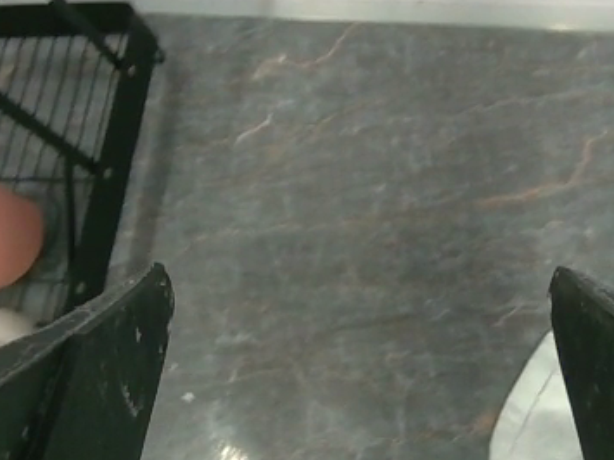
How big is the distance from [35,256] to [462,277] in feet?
1.16

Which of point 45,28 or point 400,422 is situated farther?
point 45,28

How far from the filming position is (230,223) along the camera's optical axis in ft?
1.92

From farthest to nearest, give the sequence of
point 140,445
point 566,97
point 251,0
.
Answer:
1. point 251,0
2. point 566,97
3. point 140,445

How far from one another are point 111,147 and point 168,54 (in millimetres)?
134

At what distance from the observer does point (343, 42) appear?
0.61 m

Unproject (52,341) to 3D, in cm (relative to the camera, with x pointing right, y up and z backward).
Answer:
(-3.7, -1.6, -10.5)

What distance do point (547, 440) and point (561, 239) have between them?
151 mm

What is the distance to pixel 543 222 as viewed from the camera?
520 mm

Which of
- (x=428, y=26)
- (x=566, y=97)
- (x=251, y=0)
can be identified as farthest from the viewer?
(x=251, y=0)

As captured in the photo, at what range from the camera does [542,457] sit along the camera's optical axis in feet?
1.47

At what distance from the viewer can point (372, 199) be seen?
0.56 m

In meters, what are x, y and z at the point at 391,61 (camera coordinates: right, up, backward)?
(0.076, 0.151, -0.594)

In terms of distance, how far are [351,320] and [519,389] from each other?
13.7 centimetres

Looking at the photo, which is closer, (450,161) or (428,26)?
(450,161)

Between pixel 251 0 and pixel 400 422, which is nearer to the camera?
pixel 400 422

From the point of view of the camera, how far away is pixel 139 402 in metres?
0.13

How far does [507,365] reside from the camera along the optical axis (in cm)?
49.7

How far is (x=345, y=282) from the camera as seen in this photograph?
0.55m

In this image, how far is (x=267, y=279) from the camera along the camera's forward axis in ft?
1.85

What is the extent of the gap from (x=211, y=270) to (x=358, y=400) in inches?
6.41

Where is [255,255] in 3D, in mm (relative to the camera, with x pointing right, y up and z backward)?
(-42, -20, -572)

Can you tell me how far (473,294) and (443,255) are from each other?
39mm
